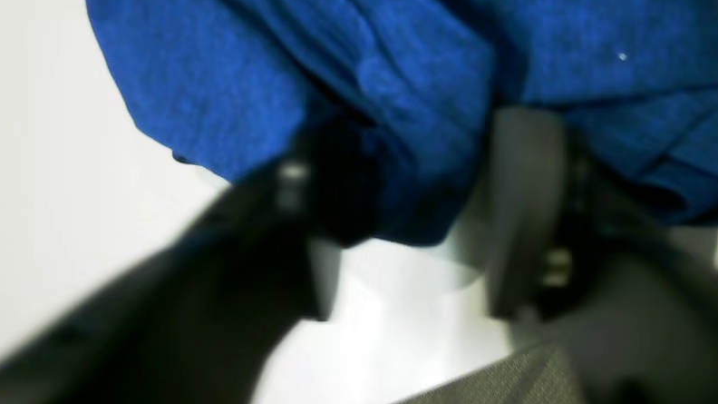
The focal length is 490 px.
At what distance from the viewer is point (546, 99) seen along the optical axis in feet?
0.325

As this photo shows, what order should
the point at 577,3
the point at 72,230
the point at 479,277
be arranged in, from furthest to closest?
the point at 72,230 → the point at 479,277 → the point at 577,3

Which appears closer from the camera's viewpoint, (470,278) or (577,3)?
(577,3)

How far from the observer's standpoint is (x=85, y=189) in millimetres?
217

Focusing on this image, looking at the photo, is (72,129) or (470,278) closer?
(470,278)

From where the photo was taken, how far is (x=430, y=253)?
0.453 ft

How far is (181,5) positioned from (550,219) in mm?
103

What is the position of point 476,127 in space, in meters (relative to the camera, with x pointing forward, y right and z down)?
(0.101, 0.025, -0.016)

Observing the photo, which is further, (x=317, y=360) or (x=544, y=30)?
(x=317, y=360)

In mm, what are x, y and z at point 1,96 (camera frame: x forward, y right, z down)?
(253, -163, -50)

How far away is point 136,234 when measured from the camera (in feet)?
0.654

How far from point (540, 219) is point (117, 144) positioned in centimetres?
18.1

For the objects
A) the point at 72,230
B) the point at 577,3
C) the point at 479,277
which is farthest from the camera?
the point at 72,230

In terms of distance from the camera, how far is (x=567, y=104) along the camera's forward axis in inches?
3.88

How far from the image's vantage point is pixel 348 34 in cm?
11.2

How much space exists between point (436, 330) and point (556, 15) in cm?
8.6

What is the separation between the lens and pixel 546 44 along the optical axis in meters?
0.098

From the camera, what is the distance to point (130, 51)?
5.46 inches

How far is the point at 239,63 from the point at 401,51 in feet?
0.135

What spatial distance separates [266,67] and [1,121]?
0.193 metres

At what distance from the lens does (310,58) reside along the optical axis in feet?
0.383

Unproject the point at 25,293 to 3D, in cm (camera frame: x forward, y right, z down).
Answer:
(23.0, -13.6, 3.8)
